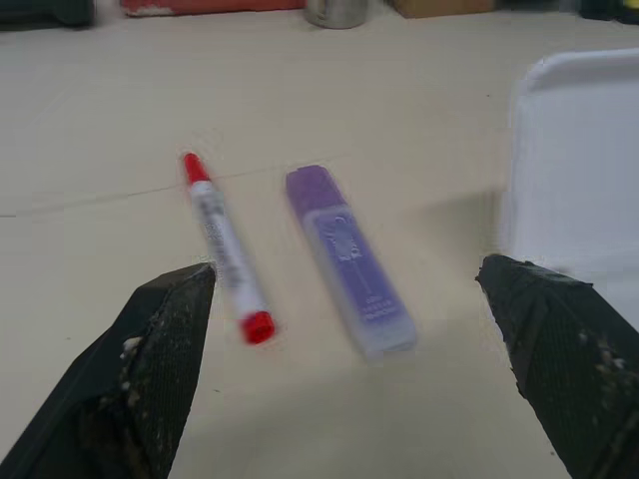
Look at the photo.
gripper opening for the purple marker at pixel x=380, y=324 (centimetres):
2.8
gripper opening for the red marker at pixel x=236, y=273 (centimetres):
1.6
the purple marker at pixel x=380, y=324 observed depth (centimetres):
18.2
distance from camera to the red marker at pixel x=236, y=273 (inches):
8.1
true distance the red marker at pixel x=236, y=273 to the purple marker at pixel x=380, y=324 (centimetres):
7.8
